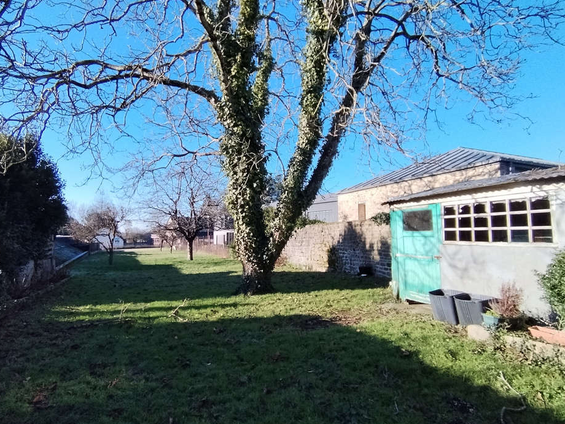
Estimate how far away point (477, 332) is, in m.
5.207
